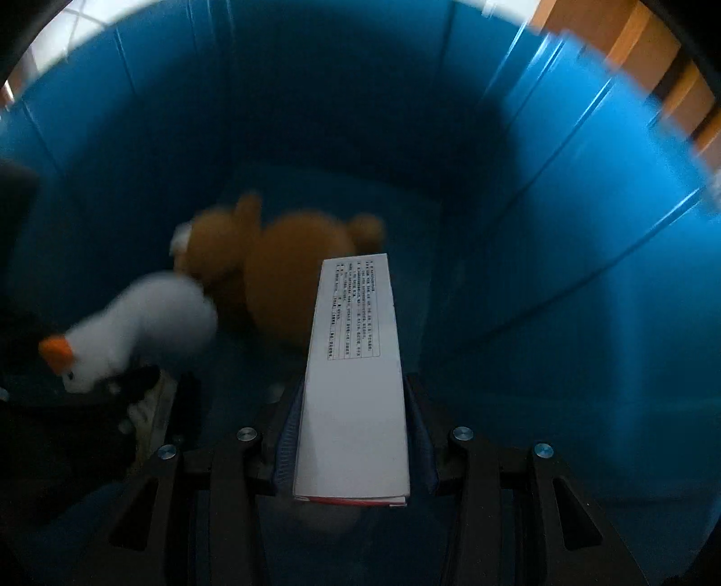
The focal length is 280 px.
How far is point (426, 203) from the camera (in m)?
0.344
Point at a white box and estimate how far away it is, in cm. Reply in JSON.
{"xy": [354, 383], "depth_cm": 10.8}
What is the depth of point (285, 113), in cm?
29.1
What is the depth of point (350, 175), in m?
0.355
